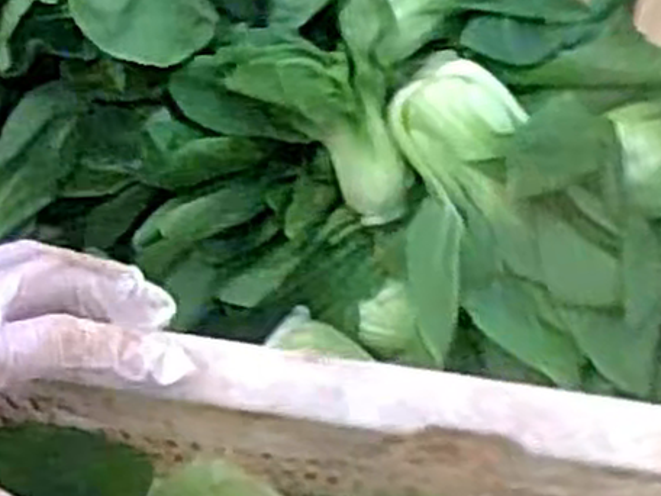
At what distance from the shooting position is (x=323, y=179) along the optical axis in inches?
25.62

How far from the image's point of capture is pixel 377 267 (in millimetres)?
669

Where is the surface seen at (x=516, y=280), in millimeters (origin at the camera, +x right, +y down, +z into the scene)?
(101, 17, 606)

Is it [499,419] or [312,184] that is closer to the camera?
[499,419]

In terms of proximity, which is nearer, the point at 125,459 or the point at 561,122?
the point at 125,459

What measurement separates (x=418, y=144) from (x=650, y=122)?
13.6 cm

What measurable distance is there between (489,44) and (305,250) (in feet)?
0.557

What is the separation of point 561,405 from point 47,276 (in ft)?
0.619

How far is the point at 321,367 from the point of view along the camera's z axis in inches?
15.77

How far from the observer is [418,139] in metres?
0.625

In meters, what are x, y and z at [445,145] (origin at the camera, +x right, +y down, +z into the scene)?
(0.064, -0.058, 0.617)

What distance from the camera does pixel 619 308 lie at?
59.1 centimetres

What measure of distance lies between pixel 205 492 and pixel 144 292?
136mm

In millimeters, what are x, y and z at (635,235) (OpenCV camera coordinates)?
(158, -7, 581)

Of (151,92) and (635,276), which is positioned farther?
(151,92)

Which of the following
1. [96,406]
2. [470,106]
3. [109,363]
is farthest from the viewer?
[470,106]

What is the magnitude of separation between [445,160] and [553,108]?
67 millimetres

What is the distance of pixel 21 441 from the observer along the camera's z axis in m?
0.480

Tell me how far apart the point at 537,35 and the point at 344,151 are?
15.1cm

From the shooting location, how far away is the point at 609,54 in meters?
0.640

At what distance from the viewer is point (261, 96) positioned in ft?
1.921

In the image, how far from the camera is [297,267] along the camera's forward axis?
0.667 metres

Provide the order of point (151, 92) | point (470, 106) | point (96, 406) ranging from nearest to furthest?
point (96, 406) < point (470, 106) < point (151, 92)
